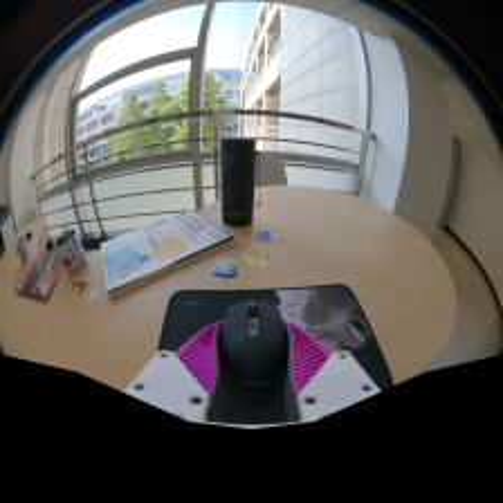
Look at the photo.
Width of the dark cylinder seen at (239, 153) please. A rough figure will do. 7 cm
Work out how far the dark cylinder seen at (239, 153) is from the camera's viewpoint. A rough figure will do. 39 cm
